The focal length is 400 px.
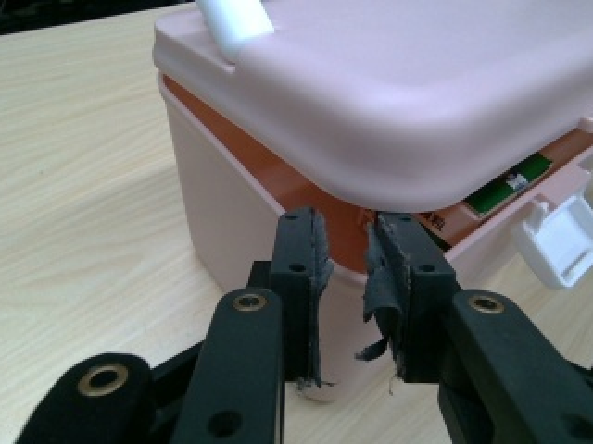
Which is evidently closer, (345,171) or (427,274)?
(427,274)

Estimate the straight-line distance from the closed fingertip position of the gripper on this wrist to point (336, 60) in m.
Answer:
0.061

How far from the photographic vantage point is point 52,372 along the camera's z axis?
8.58 inches

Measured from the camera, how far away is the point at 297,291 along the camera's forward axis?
76mm

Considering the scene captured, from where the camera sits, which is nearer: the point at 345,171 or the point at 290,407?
the point at 345,171

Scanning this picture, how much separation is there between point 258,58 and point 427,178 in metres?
0.065

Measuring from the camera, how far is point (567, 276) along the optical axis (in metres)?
0.160

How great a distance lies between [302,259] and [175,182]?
0.263 meters

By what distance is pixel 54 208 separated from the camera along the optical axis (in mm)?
294

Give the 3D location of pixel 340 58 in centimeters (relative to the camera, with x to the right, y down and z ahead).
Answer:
(1.4, -5.4, 13.1)

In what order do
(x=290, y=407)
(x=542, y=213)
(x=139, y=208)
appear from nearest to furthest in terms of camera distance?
(x=542, y=213) → (x=290, y=407) → (x=139, y=208)

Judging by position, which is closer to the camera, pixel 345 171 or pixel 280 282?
pixel 280 282

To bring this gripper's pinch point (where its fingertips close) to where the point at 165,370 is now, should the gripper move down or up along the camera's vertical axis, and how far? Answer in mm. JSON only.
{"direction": "down", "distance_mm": 17}

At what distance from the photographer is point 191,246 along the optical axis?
28.1 cm

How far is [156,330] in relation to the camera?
239mm

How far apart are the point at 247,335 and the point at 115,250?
9.42 inches

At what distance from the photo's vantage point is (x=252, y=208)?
0.495ft

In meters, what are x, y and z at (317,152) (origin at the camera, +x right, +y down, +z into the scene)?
(0.006, -0.020, 0.118)

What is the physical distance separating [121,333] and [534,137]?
0.230 metres

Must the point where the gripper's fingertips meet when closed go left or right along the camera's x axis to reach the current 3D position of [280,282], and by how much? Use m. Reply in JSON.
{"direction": "left", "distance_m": 0.017}

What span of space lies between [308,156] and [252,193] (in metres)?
0.032

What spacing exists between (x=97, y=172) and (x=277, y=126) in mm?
246

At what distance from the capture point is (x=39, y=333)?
23.2cm

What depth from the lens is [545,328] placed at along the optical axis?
0.259 m

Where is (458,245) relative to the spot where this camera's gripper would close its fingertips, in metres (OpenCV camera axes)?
(0.034, -0.001, 0.004)

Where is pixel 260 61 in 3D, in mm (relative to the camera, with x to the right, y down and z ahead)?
(-11, -50, 125)

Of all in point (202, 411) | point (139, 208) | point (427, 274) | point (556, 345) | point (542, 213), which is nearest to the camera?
point (202, 411)
